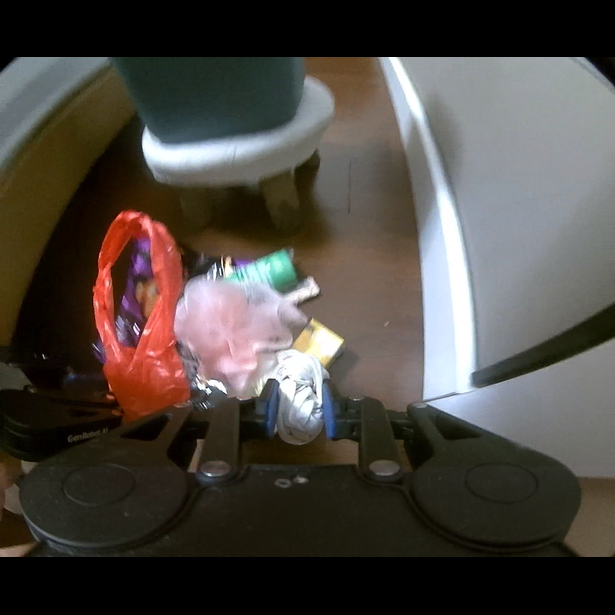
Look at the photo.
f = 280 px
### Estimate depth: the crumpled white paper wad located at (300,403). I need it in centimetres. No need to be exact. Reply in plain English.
Somewhere near 13 cm.

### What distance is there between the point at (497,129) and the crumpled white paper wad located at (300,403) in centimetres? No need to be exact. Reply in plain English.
Best guess: 27 cm.

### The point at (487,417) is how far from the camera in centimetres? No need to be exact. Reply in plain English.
It's about 17 cm away.

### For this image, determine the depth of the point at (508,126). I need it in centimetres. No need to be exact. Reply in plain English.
It's 15 cm away.

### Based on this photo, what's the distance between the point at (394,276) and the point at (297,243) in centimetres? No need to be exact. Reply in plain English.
Roughly 15 cm.

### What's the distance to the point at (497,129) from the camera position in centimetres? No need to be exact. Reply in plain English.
Its depth is about 16 cm.

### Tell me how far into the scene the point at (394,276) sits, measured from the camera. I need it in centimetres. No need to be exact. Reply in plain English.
It's roughly 40 cm from the lens.

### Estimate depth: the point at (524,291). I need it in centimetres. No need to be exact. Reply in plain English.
16 cm or so.

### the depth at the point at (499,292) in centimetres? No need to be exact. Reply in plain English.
20 cm.

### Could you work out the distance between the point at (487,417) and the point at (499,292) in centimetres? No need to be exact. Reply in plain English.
approx 10 cm

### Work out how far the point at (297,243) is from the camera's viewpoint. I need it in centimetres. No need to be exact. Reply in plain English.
It's 41 cm away.

